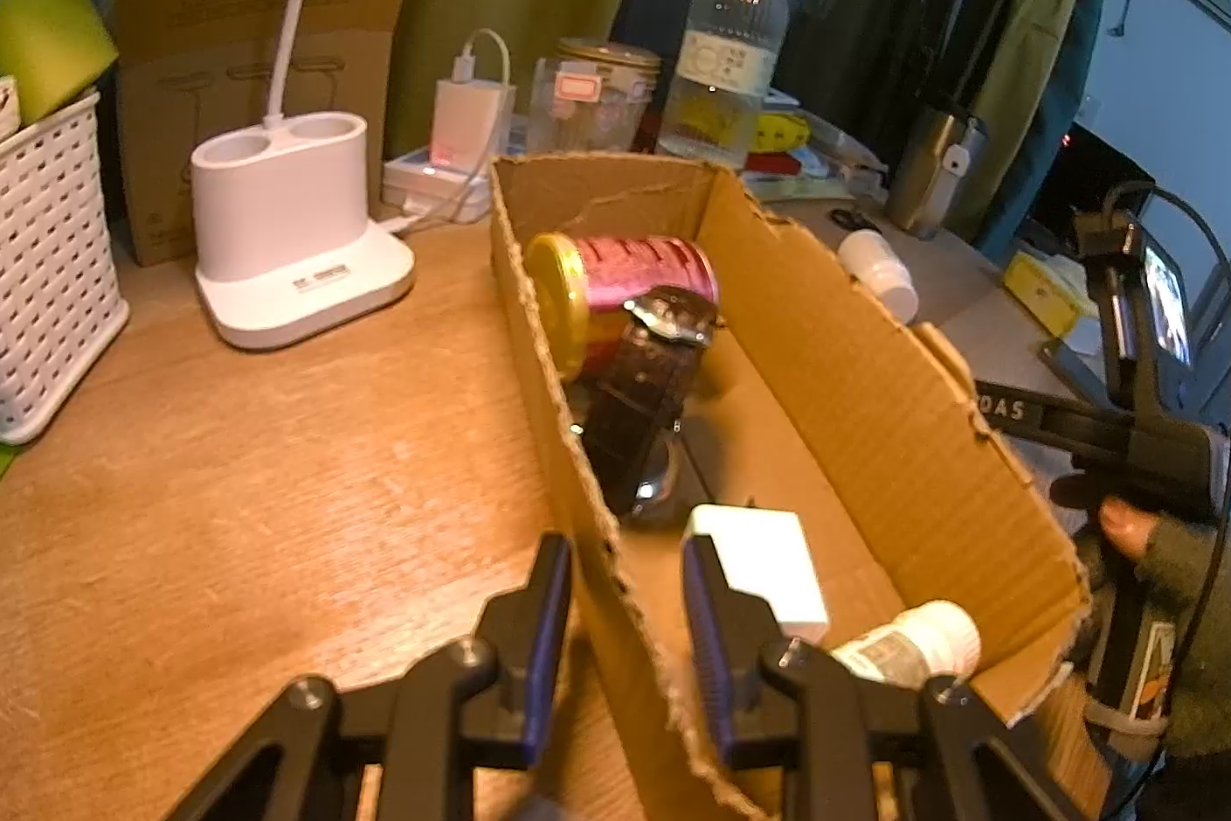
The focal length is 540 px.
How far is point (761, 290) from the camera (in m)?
0.239
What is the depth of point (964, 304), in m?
0.413
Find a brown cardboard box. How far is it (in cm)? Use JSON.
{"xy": [830, 412], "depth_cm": 20.3}
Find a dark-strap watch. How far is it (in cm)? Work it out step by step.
Pixel: (669, 325)
Opposite edges: (598, 380), (680, 414)
Size in the image = sqrt((680 - 598)^2 + (414 - 380)^2) = 89 px
Physical size ≈ 2.5 cm
Depth = focal length * physical size / size in the image = 540 * 2.5 / 89 = 15.2 cm
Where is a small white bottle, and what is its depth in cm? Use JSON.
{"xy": [927, 641], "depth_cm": 12.0}
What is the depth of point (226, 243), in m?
0.184
